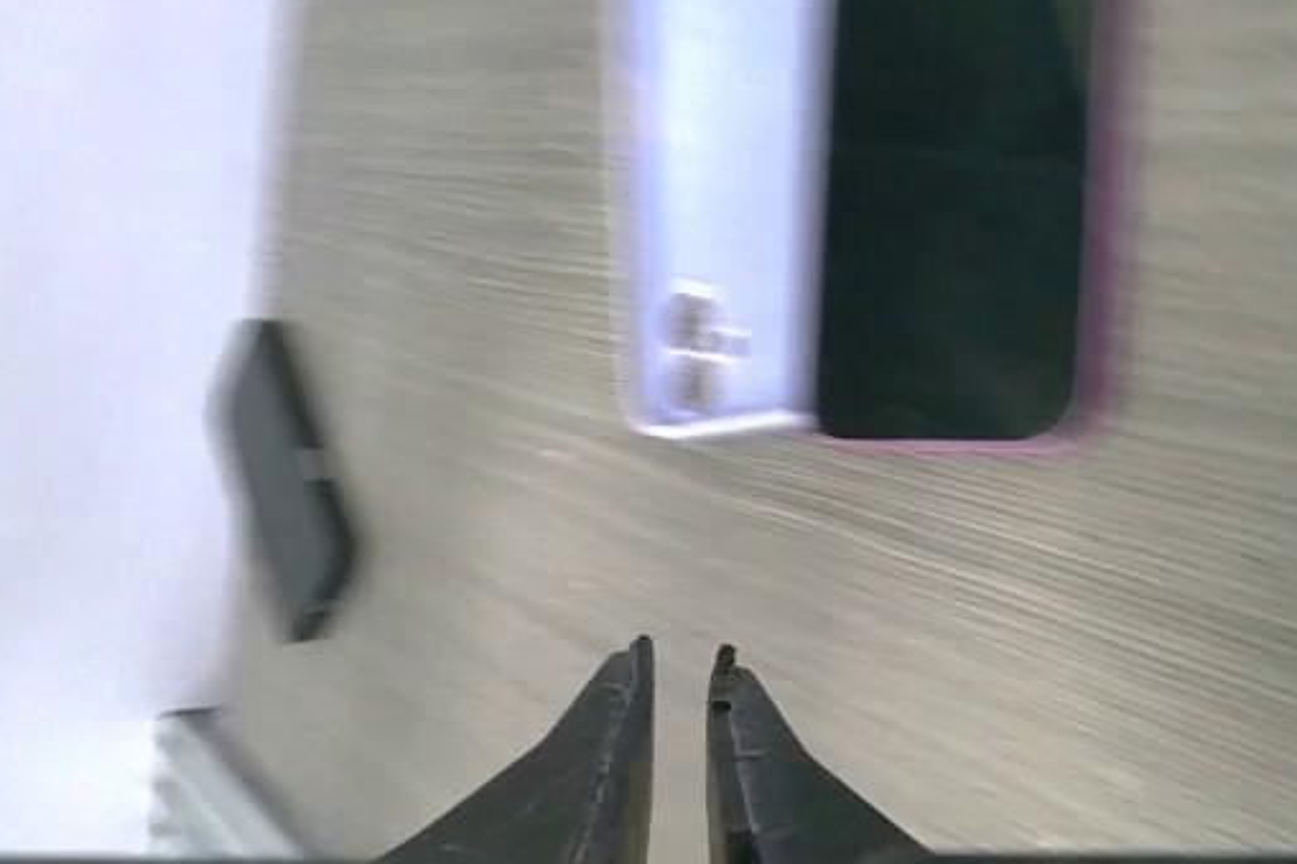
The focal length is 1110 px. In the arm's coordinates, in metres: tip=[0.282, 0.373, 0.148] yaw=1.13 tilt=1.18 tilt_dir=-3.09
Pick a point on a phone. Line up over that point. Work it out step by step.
Phone: pixel (867, 85)
Spot straight below the gripper: (1155, 672)
Offset right in the picture ≈ -0.066 m
Offset up in the picture ≈ 0.151 m
Picture right, in the arm's axes = (cos(yaw), sin(yaw)) = (cos(1.13), sin(1.13)) = (0.427, 0.904)
Picture up, in the arm's axes = (-sin(yaw), cos(yaw)) = (-0.904, 0.427)
Move = offset right × picture right + offset up × picture up = -0.066 × (0.427, 0.904) + 0.151 × (-0.904, 0.427) = (-0.165, 0.005) m
Goal = tip + move = (0.282, 0.373) + (-0.165, 0.005) = (0.117, 0.378) m
Length of the move = √((-0.165)² + 0.005²) = 0.165 m
Lined up before the move (within 0.02 m)? 0.165 ≥ 0.02, so no
